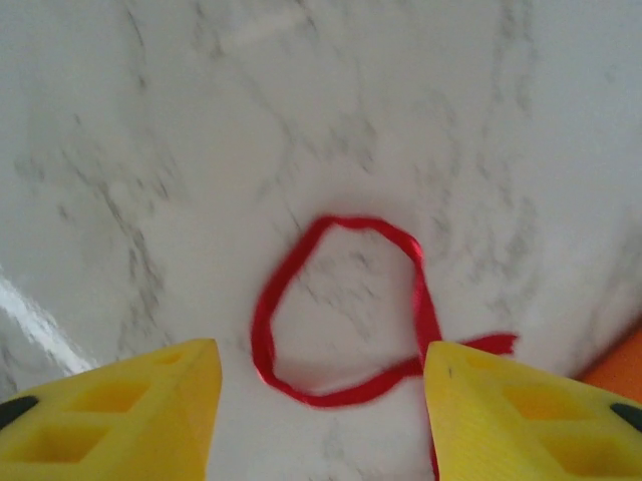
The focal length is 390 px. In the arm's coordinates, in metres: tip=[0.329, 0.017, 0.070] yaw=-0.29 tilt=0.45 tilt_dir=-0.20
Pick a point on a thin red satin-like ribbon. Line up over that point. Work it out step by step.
Thin red satin-like ribbon: at (498, 343)
Spot straight below the gripper: (251, 248)
Offset right in the picture ≈ 0.142 m
Offset up in the picture ≈ -0.093 m
Picture right, in the arm's axes = (cos(yaw), sin(yaw)) = (cos(-0.29), sin(-0.29)) = (0.958, -0.286)
Picture up, in the arm's axes = (-sin(yaw), cos(yaw)) = (0.286, 0.958)
Move = offset right * picture right + offset up * picture up = 0.142 * (0.958, -0.286) + (-0.093) * (0.286, 0.958) = (0.109, -0.130) m
New position = tip + move = (0.329, 0.017) + (0.109, -0.130) = (0.438, -0.113) m
Distance to move = sqrt(0.109^2 + (-0.130)^2) = 0.170 m
Lined up already (within 0.02 m)? 0.170 >= 0.02, so no
